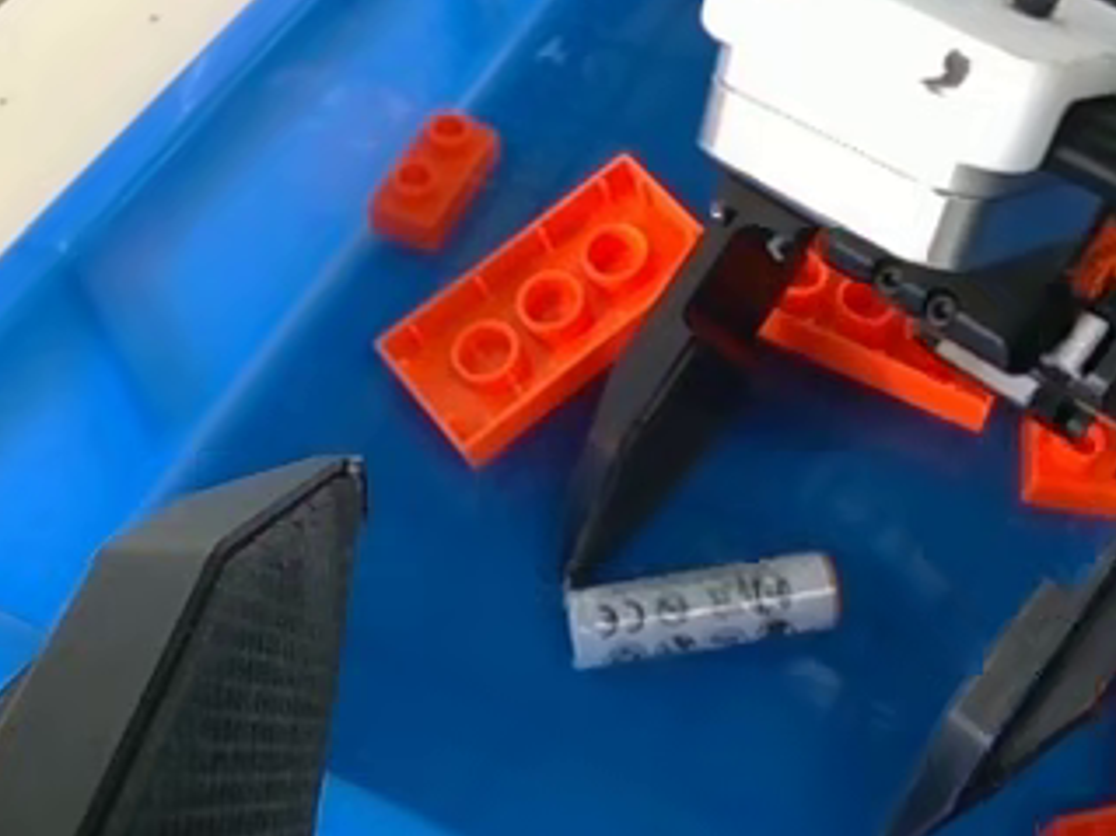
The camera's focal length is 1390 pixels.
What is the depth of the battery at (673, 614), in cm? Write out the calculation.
Actual size ≈ 4.4 cm
Edges: (573, 630), (836, 590)
Size in pixels = √((836 − 573)² + (630 − 590)²) = 266 px
Depth = focal length × actual size / size in pixels = 1390 × 4.4 / 266 = 23.0 cm
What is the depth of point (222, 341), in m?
0.25
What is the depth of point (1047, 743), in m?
0.20
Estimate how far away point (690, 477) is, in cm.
25.1
